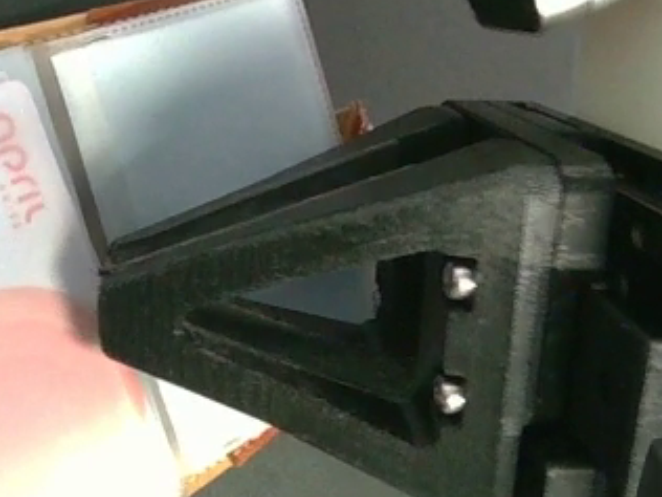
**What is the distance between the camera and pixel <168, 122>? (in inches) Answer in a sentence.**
The range from the camera to pixel <168, 122> is 6.4 in.

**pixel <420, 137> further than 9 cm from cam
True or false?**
true

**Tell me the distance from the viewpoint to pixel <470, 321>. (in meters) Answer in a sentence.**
Pixel <470, 321> appears at a camera distance of 0.137 m.

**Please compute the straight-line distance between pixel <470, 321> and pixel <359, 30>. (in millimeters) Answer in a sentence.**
The distance from pixel <470, 321> to pixel <359, 30> is 138 mm.

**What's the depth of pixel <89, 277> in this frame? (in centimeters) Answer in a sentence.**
The range from the camera to pixel <89, 277> is 15.1 cm.

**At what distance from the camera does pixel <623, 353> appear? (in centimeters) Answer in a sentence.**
The range from the camera to pixel <623, 353> is 12.5 cm.

